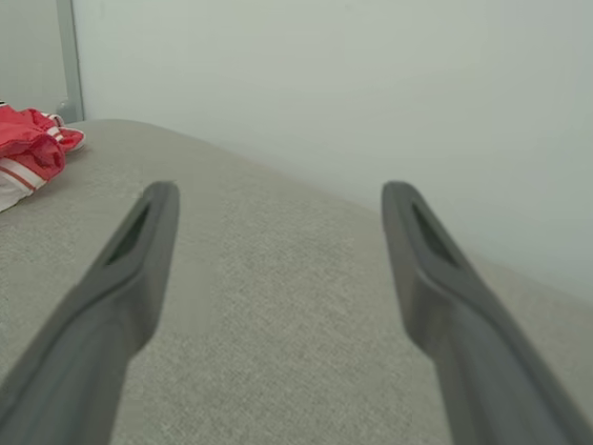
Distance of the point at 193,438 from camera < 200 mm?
nope
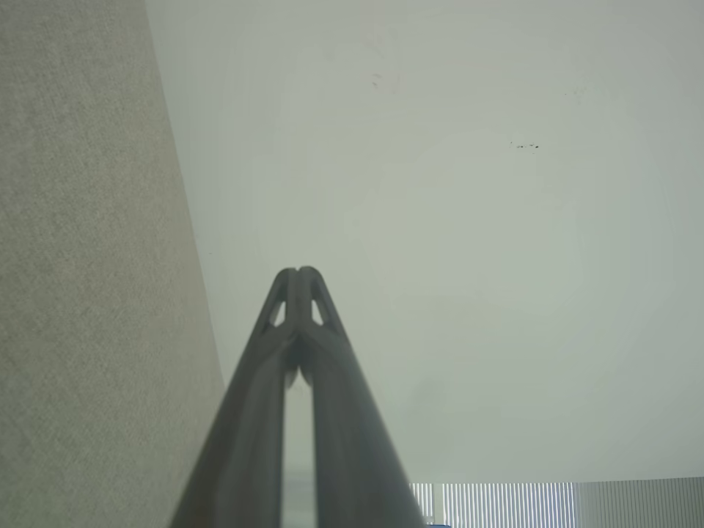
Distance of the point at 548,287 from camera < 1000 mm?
yep
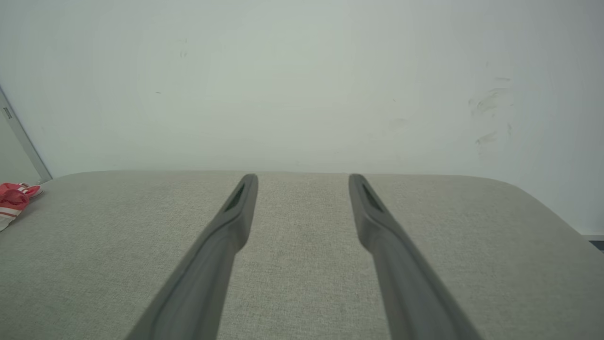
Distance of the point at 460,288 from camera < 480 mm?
yep
